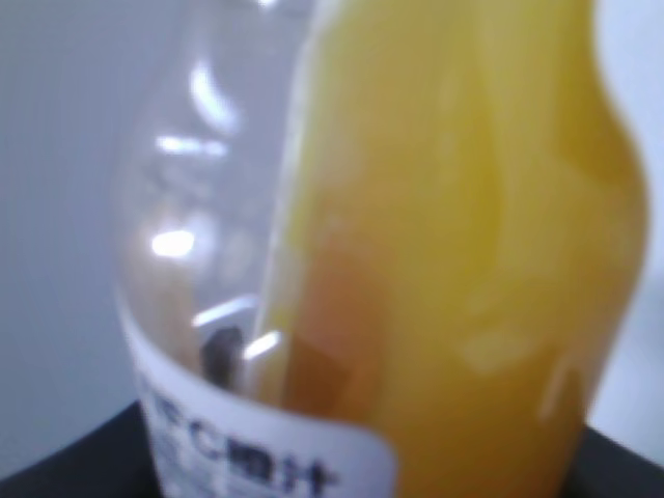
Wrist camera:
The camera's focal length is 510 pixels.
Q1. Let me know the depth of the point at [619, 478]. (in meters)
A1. about 0.064 m

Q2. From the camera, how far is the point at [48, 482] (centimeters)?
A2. about 6.2 cm

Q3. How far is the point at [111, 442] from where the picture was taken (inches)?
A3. about 2.9 in

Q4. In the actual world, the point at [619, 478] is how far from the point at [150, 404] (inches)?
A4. about 2.7 in

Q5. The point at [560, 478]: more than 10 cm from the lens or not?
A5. nope

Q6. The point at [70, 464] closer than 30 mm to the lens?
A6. nope

